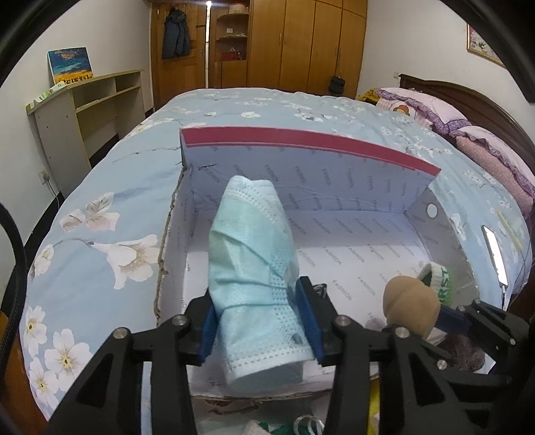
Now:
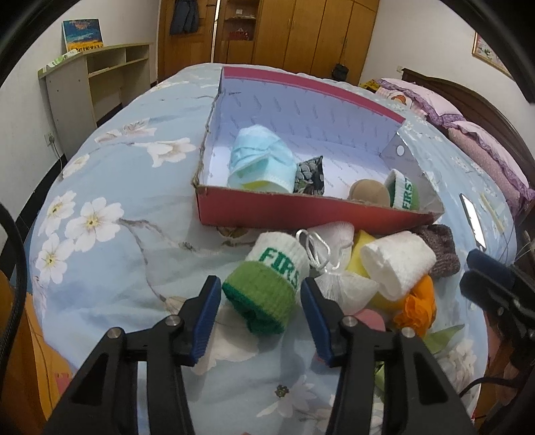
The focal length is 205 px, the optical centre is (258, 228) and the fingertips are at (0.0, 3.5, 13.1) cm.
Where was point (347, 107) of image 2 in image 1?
[370, 165]
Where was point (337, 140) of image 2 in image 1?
[355, 206]
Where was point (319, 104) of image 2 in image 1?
[331, 167]
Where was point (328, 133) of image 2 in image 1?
[344, 199]
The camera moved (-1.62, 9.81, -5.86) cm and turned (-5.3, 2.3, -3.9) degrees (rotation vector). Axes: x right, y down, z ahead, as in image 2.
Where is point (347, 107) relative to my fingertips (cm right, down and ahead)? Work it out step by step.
In image 1: (370, 165)
Lens distortion: too large to triangulate
Estimated depth ≈ 22.8 cm
Right of the camera ≈ 12.2 cm
Down from the camera ≈ -16.7 cm
From the fingertips = (right, down, depth) − fingertips = (12.2, -16.7, 22.8) − (0.0, 3.5, 13.1) = (12.2, -20.2, 9.7) cm
Between the fingers? no
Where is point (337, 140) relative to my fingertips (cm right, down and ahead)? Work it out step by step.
In image 1: (355, 206)
Lens distortion: too large to triangulate
Estimated depth ≈ 28.2 cm
Right of the camera ≈ 12.3 cm
Down from the camera ≈ -13.8 cm
From the fingertips = (right, down, depth) − fingertips = (12.3, -13.8, 28.2) − (0.0, 3.5, 13.1) = (12.3, -17.3, 15.1) cm
Between the fingers? no
